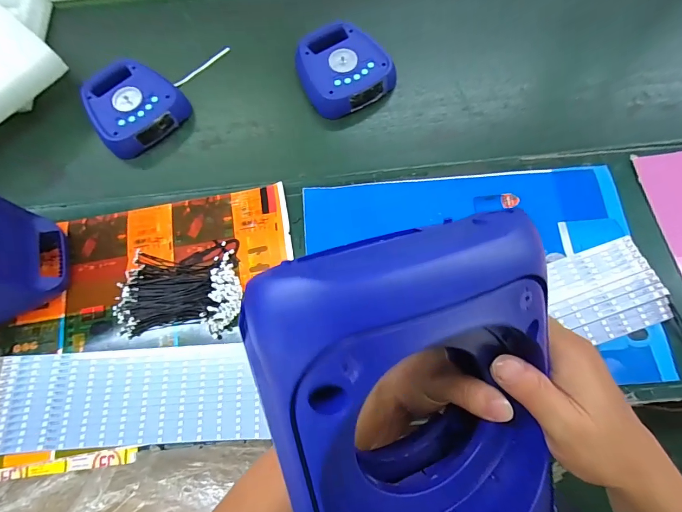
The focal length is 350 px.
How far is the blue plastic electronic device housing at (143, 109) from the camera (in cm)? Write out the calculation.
Edges: (99, 137), (173, 83)
Actual size ≈ 16.9 cm
Size in the image = sqrt((173 - 99)^2 + (137 - 83)^2) = 92 px
Depth = focal length * actual size / size in the image = 350 * 16.9 / 92 = 64.3 cm
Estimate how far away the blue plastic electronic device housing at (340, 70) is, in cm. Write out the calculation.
Edges: (303, 89), (384, 49)
Actual size ≈ 16.9 cm
Size in the image = sqrt((384 - 303)^2 + (89 - 49)^2) = 90 px
Depth = focal length * actual size / size in the image = 350 * 16.9 / 90 = 65.7 cm
